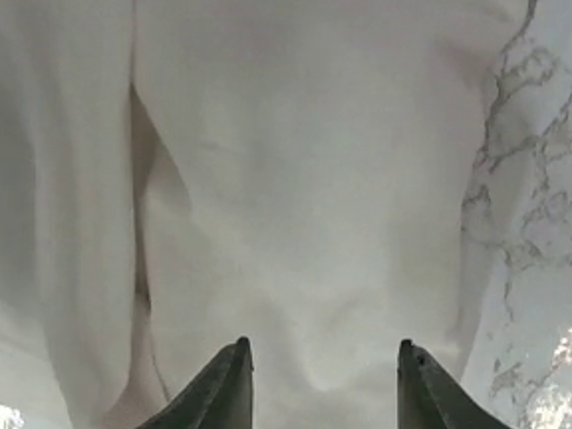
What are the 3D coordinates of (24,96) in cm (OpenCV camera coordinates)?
(-7.9, -3.5, 24.2)

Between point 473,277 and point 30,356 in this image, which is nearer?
point 473,277

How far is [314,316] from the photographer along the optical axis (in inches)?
9.02

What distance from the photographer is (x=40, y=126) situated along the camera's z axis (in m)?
0.243

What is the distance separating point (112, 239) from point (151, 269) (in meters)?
0.015

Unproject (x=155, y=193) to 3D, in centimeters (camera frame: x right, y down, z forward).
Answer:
(-3.9, -0.6, 23.6)

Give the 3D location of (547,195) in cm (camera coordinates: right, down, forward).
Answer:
(6.8, -0.5, 19.9)

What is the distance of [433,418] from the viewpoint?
0.102 m

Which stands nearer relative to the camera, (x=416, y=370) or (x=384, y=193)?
(x=416, y=370)

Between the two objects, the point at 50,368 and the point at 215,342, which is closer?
the point at 215,342

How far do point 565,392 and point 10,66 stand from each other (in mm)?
188

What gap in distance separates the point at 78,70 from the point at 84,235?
50mm

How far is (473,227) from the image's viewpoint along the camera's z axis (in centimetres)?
20.7

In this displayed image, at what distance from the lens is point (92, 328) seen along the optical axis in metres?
0.248

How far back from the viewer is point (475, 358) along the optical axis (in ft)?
0.709

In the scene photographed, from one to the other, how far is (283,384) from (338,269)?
0.141 feet

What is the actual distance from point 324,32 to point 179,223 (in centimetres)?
7.2

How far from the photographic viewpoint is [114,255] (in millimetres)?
243

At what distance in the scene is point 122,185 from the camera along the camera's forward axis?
238 mm

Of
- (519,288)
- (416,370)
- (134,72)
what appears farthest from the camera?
(134,72)

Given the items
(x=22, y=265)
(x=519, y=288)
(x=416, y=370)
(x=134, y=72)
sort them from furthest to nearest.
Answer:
(x=22, y=265) > (x=134, y=72) > (x=519, y=288) > (x=416, y=370)

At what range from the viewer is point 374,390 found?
22.9 centimetres

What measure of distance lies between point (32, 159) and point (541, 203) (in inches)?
6.02
